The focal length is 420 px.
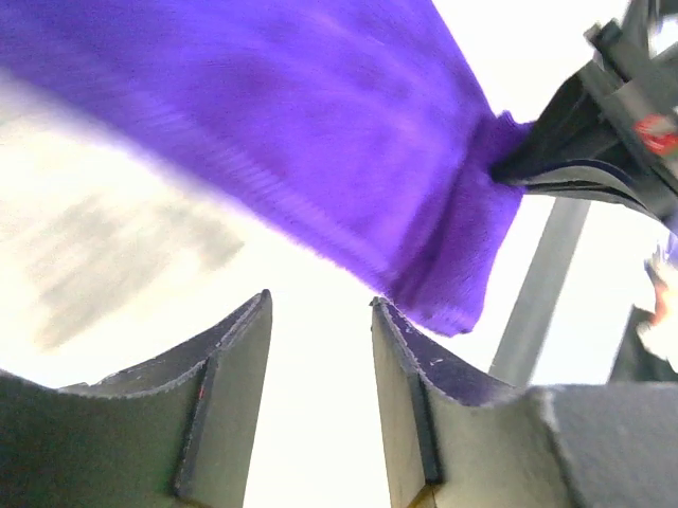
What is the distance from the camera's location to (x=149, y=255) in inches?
6.00

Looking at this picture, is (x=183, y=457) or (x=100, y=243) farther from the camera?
(x=100, y=243)

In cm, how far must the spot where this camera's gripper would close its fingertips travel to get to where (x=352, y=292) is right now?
8.9

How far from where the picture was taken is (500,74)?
0.299 m

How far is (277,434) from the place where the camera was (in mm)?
220

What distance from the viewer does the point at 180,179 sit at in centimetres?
15.4

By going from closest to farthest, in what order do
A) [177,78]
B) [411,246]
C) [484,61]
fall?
[177,78]
[411,246]
[484,61]

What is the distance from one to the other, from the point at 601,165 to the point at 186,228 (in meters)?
0.182

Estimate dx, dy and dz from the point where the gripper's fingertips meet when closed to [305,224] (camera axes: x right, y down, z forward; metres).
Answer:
(-0.009, -0.033, 0.050)

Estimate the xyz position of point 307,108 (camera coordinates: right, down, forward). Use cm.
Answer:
(-1.3, -6.6, 18.5)

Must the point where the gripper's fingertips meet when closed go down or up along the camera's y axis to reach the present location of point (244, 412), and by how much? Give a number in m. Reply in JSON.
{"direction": "down", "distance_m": 0.024}

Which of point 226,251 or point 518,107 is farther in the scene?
point 518,107

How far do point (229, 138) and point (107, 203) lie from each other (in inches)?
2.01

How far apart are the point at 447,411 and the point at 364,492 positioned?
0.288 meters

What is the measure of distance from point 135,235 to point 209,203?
0.031m

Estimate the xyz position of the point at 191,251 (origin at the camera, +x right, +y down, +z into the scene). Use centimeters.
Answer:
(-5.8, -0.2, 16.3)

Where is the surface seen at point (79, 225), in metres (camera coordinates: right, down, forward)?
(-0.084, -0.010, 0.134)

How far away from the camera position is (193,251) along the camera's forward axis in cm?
16.4

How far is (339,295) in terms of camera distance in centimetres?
23.0

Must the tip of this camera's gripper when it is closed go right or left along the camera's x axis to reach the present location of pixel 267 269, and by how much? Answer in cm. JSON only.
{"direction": "left", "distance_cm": 2.6}

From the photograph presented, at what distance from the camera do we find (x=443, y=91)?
0.820 ft

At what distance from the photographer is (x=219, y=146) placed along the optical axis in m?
0.160

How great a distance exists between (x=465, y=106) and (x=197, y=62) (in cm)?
17.9

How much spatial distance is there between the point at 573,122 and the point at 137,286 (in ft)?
0.736

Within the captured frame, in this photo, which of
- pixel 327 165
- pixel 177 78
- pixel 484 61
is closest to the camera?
pixel 177 78

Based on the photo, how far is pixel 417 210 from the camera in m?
0.247

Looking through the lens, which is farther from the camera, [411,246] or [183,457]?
[411,246]
